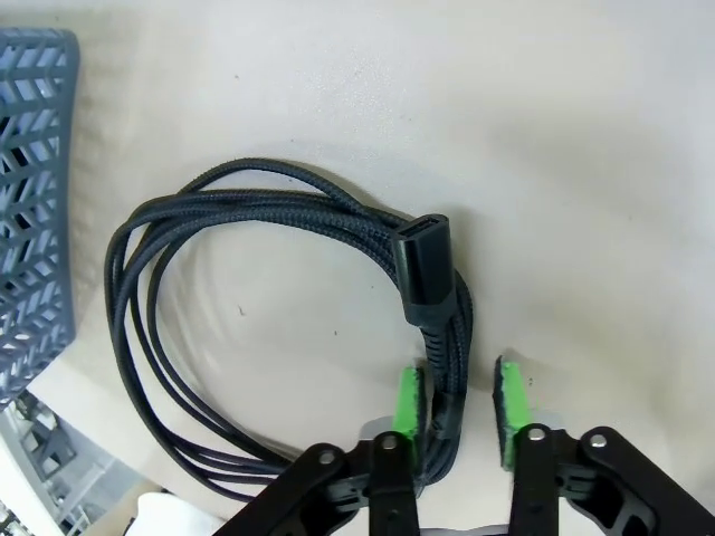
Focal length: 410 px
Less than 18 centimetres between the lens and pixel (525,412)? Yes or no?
yes
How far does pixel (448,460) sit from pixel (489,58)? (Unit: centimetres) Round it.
16 centimetres
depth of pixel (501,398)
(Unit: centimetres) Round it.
12 centimetres
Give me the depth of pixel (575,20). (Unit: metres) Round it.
0.10 metres
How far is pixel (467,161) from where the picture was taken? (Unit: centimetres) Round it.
13 centimetres
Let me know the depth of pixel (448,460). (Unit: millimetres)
169 millimetres
